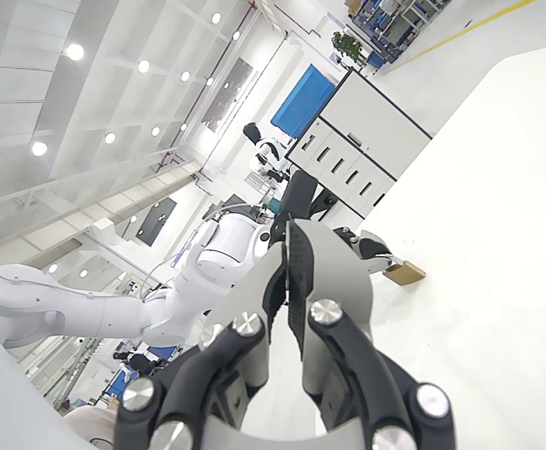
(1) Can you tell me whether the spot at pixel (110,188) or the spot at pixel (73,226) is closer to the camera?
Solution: The spot at pixel (73,226)
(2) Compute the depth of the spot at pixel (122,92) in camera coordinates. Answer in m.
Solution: 4.61 m
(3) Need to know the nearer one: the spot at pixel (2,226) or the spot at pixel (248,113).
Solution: The spot at pixel (2,226)
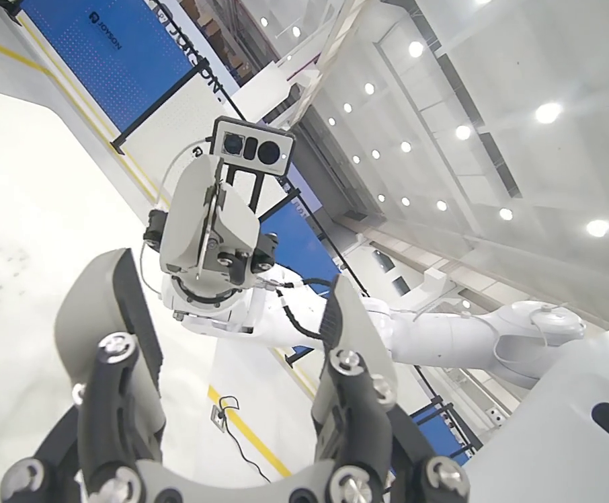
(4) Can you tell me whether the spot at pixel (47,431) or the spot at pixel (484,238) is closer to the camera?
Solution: The spot at pixel (47,431)
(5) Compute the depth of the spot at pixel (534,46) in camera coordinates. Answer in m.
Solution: 3.49 m
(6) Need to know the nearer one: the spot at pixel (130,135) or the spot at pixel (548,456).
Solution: The spot at pixel (548,456)
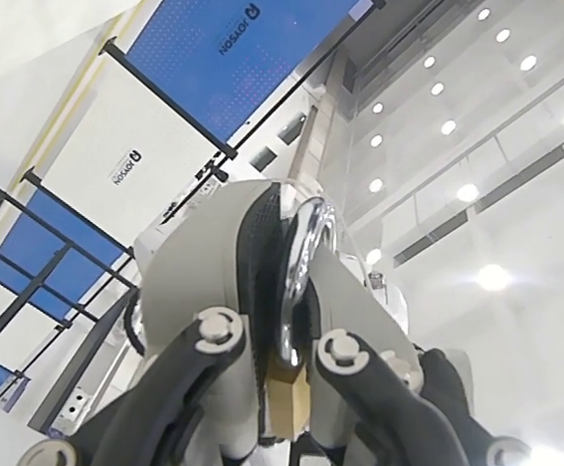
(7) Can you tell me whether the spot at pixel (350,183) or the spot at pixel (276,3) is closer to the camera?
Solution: The spot at pixel (276,3)
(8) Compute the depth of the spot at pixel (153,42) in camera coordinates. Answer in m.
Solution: 3.43 m
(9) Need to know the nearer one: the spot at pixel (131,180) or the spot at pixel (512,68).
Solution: The spot at pixel (131,180)
